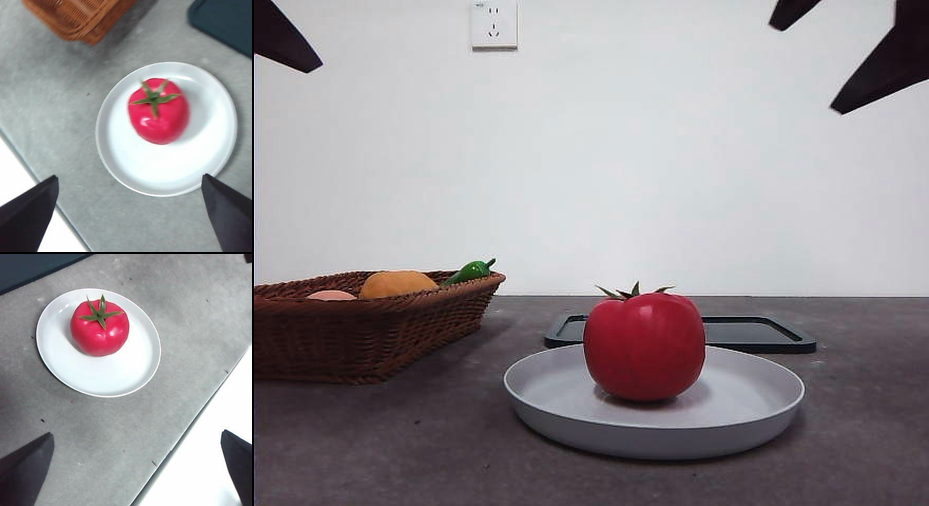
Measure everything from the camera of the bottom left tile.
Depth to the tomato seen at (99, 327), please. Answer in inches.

Depth: 12 inches.

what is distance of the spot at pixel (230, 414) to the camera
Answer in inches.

Roughly 16 inches.

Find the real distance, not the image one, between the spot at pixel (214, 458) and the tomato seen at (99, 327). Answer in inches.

approx 10 inches

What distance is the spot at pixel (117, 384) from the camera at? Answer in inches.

Looks like 14 inches.

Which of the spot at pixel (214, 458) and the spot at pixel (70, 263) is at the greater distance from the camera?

Farther: the spot at pixel (70, 263)

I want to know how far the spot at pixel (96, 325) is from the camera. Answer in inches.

Looks like 12 inches.

